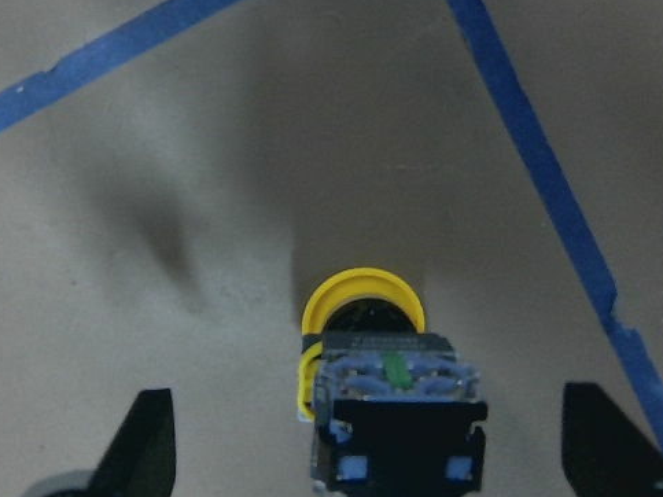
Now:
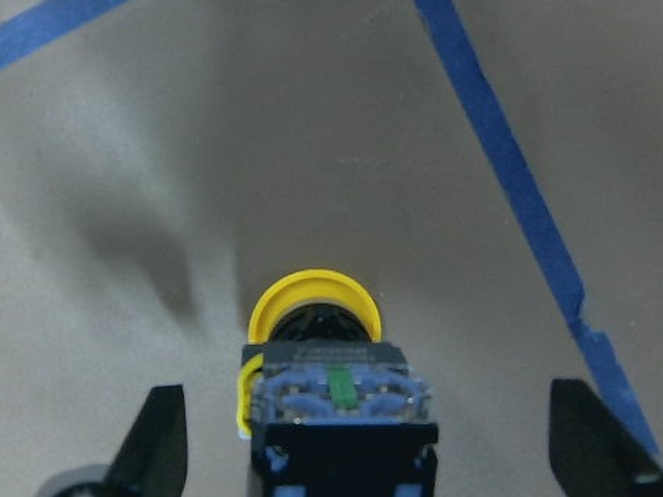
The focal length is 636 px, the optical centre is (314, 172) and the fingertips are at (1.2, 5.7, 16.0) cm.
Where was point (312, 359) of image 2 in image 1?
[368, 346]
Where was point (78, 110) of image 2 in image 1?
[151, 122]
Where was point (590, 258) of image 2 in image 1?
[623, 260]
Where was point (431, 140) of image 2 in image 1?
[472, 148]
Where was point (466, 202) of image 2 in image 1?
[504, 206]
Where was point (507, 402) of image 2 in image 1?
[543, 394]
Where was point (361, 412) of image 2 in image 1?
[416, 392]
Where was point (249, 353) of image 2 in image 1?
[309, 341]
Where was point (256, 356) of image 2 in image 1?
[315, 344]
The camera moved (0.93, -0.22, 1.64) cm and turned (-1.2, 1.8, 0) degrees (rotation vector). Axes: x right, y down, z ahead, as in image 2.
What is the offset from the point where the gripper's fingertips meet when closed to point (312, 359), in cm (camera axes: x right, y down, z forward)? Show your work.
In image 1: (368, 346)
Lens distortion: small
With the camera's turn undone = (368, 346) rotated by (1.2, -1.8, 0) degrees = (348, 331)
Shift in x = 348 − 312 = 36 px
Pixels from centre = 348 − 314 = 34 px
Depth = (focal length × move right − pixels from centre × move ahead) / shift = (636 × 0.93 − 34 × 1.64) / 36 = (591.48 − 55.76) / 36 = 535.72 / 36 = 14.9 cm
Right of the camera = (x − centre x) × depth / focal length = (312 − 314) × 14.9 / 636 = 0.0 cm
Down from the camera = (y − centre y) × depth / focal length = (359 − 172) × 14.9 / 636 = 4.4 cm
Offset = (right, down, depth) − fingertips = (0.0, 4.4, 14.9) − (1.2, 5.7, 16.0) = (-1.2, -1.3, -1.1) cm
Would the fingertips close on that exact spot? maybe
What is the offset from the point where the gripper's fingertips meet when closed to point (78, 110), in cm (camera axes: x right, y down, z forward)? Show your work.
In image 1: (151, 122)
Lens distortion: small
With the camera's turn undone = (151, 122) rotated by (1.2, -1.8, 0) degrees = (129, 108)
Shift in x = 129 − 78 = 51 px
Pixels from centre = 129 − 314 = -185 px
Depth = (focal length × move right − pixels from centre × move ahead) / shift = (636 × 0.93 − (-185) × 1.64) / 51 = (591.48 − (-303.4)) / 51 = 894.88 / 51 = 17.5 cm
Right of the camera = (x − centre x) × depth / focal length = (78 − 314) × 17.5 / 636 = -6.5 cm
Down from the camera = (y − centre y) × depth / focal length = (110 − 172) × 17.5 / 636 = -1.7 cm
Offset = (right, down, depth) − fingertips = (-6.5, -1.7, 17.5) − (1.2, 5.7, 16.0) = (-7.7, -7.4, 1.5) cm
Would the fingertips close on that exact spot? no
